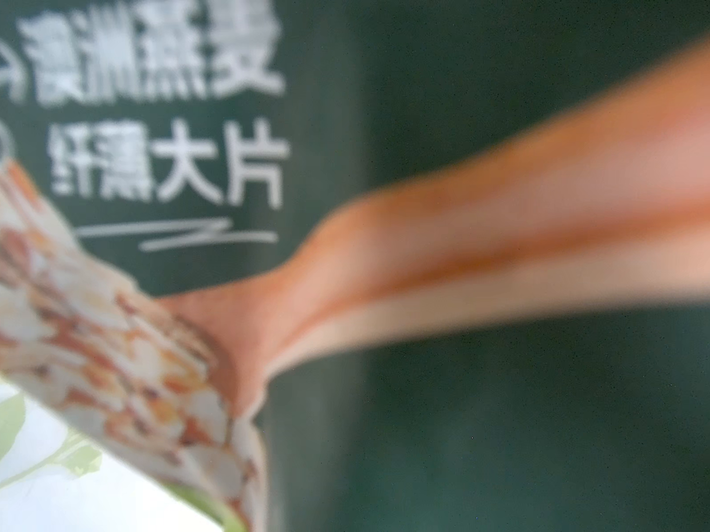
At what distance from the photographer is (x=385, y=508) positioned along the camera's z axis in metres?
0.067

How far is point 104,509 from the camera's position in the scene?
0.667 ft

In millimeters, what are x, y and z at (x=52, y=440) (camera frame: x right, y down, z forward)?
(-195, 105, 178)

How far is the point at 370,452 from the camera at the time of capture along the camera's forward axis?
7.1 cm

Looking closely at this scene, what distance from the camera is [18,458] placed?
6.34 inches

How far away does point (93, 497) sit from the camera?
19.7 cm

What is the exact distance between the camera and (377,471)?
0.070 m

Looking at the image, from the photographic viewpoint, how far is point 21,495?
16.1cm

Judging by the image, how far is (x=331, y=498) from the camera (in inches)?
2.62

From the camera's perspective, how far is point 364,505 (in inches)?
2.55
